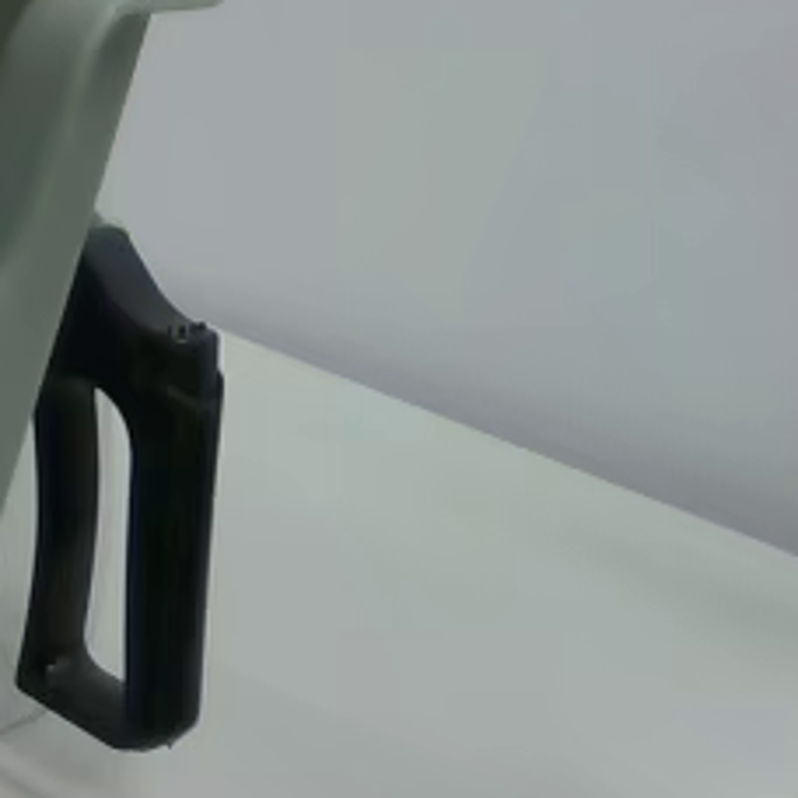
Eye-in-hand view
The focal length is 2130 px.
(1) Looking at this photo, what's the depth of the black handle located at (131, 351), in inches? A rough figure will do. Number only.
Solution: 17
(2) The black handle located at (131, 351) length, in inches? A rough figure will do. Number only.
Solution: 4
